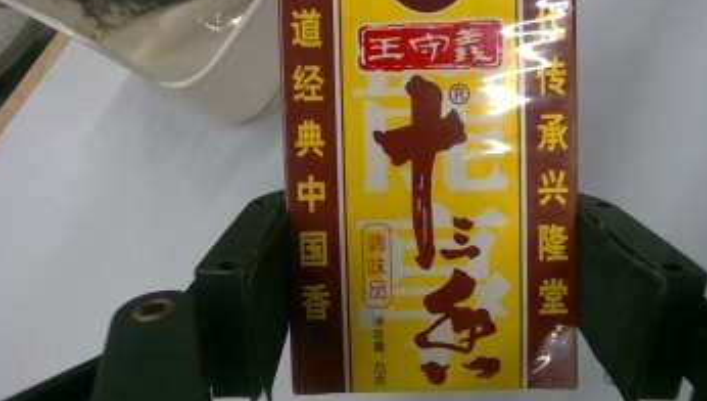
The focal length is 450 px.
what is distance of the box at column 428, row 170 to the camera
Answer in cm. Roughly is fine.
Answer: 8
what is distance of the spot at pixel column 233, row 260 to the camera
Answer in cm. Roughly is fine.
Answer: 7
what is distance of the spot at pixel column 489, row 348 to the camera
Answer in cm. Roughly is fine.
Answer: 8
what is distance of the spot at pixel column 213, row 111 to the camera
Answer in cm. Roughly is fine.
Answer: 22
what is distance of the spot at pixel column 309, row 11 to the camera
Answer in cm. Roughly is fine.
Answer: 8
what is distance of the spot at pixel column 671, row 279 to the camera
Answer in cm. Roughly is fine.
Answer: 6
